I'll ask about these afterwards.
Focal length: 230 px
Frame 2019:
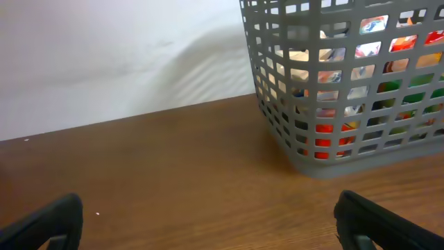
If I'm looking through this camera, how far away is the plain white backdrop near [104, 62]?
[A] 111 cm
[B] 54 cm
[B] 54 cm
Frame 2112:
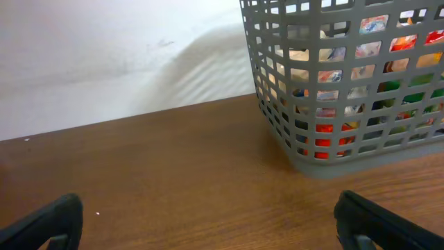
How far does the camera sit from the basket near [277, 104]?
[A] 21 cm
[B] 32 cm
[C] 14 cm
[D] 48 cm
[B] 32 cm
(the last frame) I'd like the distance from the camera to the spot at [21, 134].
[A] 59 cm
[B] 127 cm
[A] 59 cm
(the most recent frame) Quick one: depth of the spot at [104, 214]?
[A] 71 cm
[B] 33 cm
[B] 33 cm
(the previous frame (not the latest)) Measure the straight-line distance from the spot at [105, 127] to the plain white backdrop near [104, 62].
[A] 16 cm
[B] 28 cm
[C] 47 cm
[A] 16 cm
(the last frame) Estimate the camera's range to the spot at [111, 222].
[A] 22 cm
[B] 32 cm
[B] 32 cm
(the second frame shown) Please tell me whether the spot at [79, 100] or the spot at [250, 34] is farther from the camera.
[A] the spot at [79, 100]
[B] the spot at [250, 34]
[A] the spot at [79, 100]
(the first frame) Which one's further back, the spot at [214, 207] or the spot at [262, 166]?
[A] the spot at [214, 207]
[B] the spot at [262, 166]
[B] the spot at [262, 166]
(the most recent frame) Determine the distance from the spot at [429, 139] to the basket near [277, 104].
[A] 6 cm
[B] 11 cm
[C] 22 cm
[C] 22 cm
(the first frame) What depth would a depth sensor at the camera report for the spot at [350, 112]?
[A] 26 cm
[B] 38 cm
[A] 26 cm
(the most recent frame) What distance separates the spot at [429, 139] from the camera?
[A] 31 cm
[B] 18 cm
[A] 31 cm
